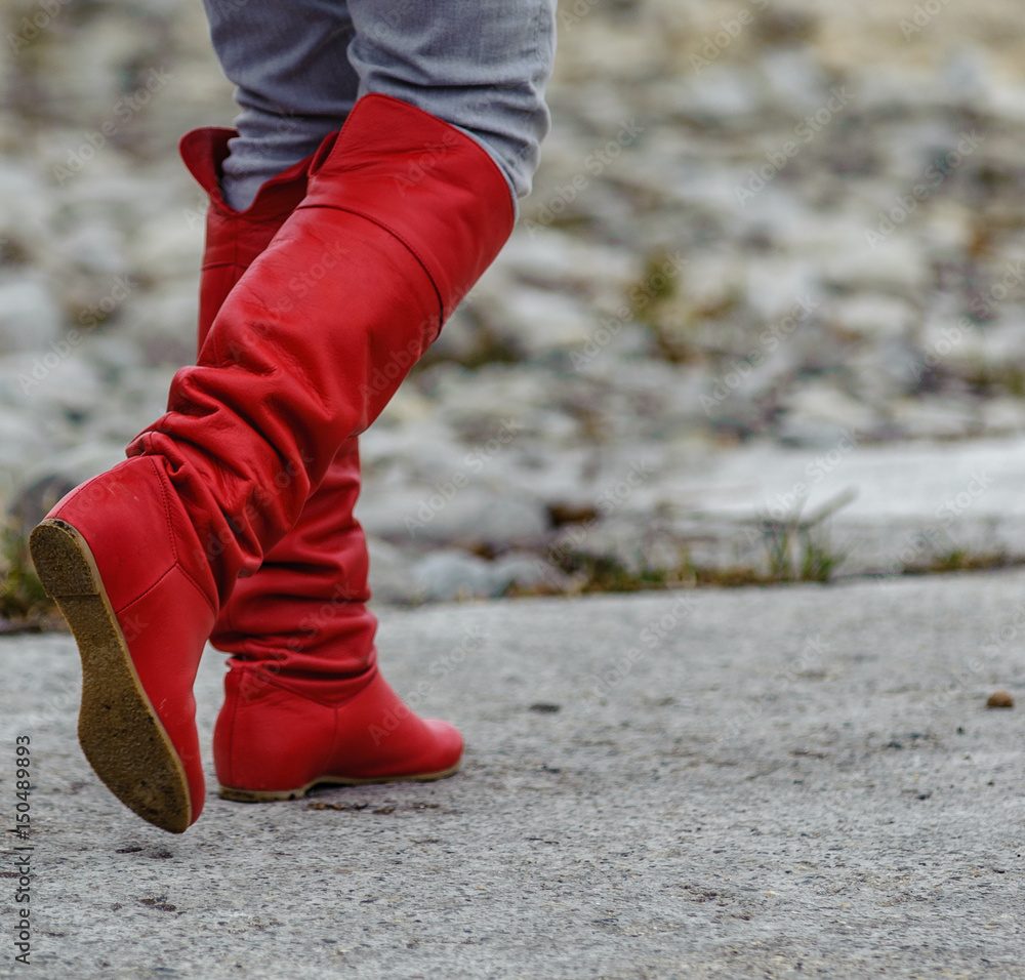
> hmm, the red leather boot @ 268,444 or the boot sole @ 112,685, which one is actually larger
the red leather boot
